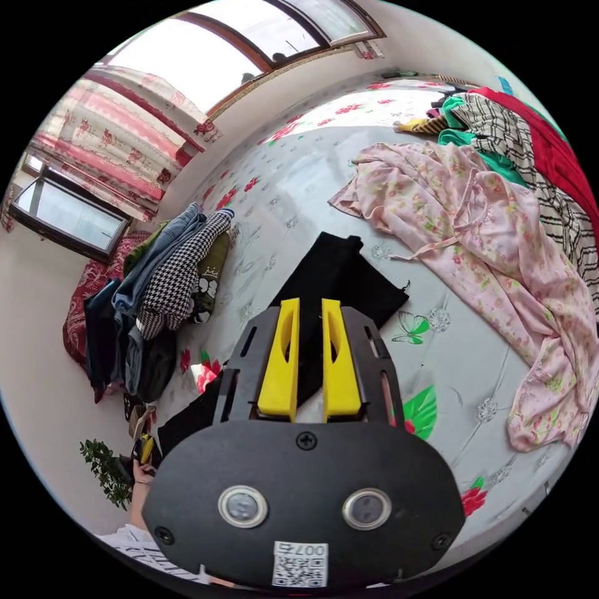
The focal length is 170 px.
Prompt: Between the point at (171,189) and the point at (258,194), which is further from where the shot was taken?
A. the point at (171,189)
B. the point at (258,194)
Response: A

Prompt: In three-dimensional space, how far apart are the point at (414,275) and the point at (258,194)?
A. 31 in
B. 22 in
C. 15 in
Response: B

Prompt: Which of the point at (316,394) and the point at (227,245) is at the front, depth-wise?
A. the point at (227,245)
B. the point at (316,394)
Response: B

